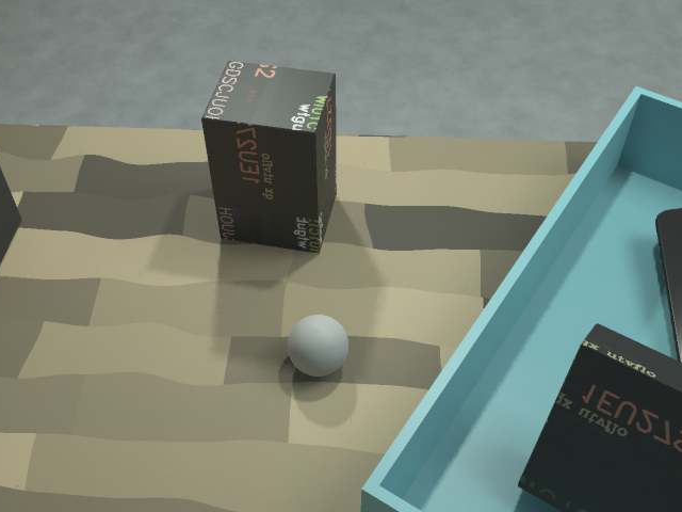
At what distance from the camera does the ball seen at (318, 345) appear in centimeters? 54.0 cm
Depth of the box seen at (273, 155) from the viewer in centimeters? 56.8 cm
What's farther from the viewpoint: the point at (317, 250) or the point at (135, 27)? the point at (135, 27)
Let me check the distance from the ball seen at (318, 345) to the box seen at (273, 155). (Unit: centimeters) 12.9 cm
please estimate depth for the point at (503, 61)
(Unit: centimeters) 202.6 cm
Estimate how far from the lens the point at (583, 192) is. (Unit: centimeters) 60.3 cm
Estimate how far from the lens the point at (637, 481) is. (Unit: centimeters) 46.2 cm
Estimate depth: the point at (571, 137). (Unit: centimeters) 185.6 cm
